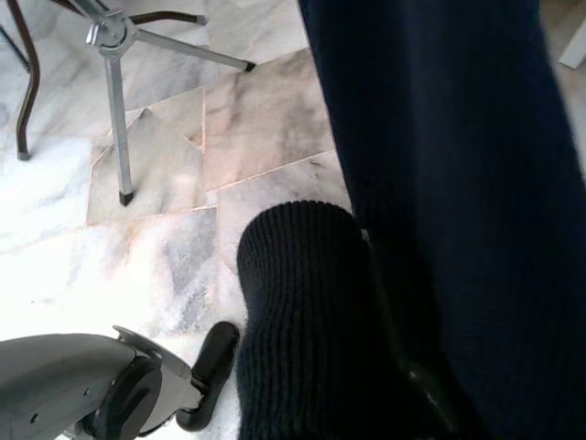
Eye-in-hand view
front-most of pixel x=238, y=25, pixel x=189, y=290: pixel x=189, y=290
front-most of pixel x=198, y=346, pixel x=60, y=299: pixel x=198, y=346
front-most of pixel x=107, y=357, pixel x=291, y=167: pixel x=107, y=357
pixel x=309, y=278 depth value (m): 0.068
